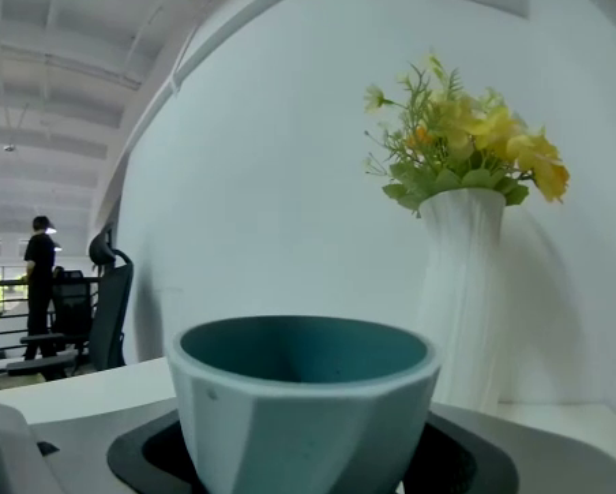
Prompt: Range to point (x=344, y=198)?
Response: Somewhere near 34.3 centimeters.

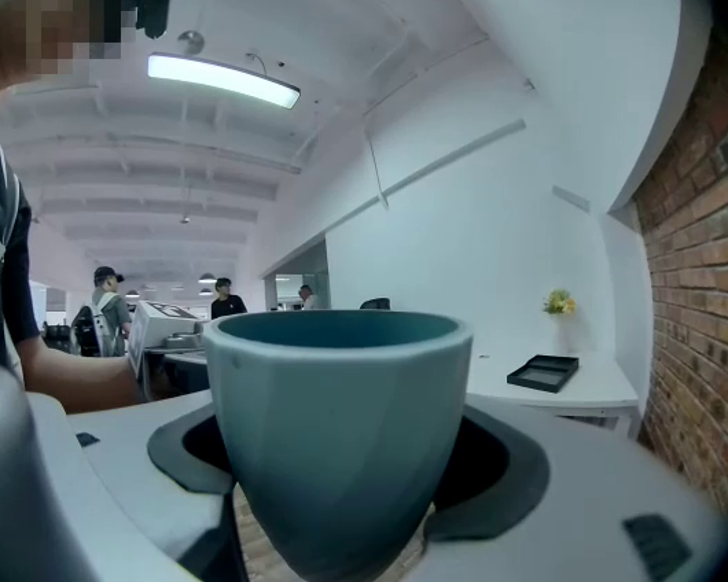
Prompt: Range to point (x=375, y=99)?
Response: Somewhere near 167.4 centimeters.

